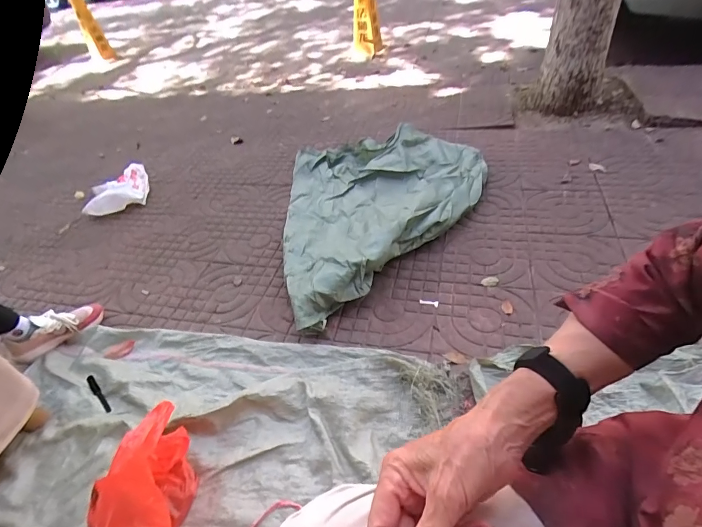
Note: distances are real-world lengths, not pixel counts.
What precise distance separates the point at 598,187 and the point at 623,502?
1241 mm

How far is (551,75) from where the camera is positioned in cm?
168.2

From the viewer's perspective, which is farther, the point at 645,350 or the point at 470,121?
the point at 470,121

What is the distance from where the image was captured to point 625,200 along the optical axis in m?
1.24

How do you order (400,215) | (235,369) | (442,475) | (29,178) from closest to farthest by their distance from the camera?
(442,475) → (235,369) → (400,215) → (29,178)

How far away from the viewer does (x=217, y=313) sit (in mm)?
1075

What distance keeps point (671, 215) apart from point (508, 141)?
0.64m

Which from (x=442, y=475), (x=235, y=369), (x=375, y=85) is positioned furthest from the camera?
(x=375, y=85)

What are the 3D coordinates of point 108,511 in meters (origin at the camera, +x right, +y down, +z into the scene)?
(-0.380, 0.389, 0.618)

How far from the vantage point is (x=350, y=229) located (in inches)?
45.72

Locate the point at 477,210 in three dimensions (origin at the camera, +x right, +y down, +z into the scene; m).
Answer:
(0.404, -0.171, 1.262)

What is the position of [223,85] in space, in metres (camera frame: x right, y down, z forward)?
(-0.786, -1.102, 2.436)

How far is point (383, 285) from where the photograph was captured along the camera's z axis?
107.6cm

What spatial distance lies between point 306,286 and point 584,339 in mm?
717

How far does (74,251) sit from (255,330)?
80.5 centimetres

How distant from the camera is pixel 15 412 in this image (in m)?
0.83

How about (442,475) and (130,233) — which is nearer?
(442,475)

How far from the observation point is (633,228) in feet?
3.72

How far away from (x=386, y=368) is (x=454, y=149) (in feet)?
3.26

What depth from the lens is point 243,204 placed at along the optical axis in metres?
1.45

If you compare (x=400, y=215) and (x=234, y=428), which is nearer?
(x=234, y=428)

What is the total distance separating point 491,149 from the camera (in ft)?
5.03

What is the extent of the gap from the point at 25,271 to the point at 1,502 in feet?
2.63
